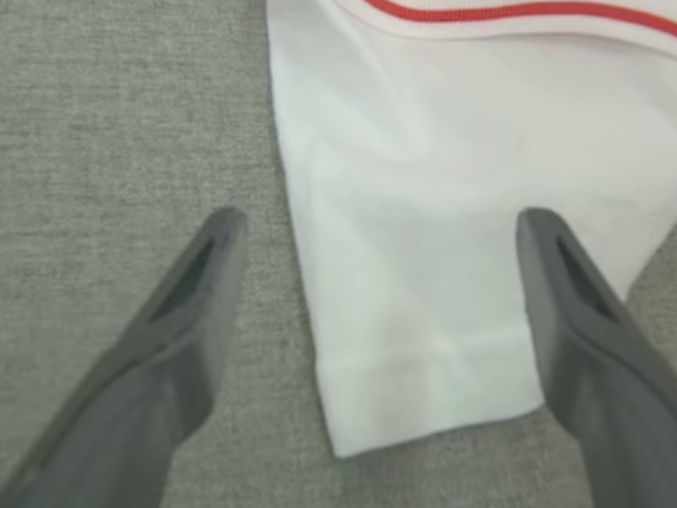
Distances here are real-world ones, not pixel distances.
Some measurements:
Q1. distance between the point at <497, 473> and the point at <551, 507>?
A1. about 11 mm

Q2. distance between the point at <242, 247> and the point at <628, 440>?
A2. about 58 mm

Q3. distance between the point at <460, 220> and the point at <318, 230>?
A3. about 27 mm

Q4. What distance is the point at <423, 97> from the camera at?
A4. about 143 mm

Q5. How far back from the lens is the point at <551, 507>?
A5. about 119 mm

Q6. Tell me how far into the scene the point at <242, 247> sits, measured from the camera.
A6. about 101 mm

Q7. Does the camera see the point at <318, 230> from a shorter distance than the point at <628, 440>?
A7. no

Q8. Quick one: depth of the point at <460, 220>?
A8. about 129 mm

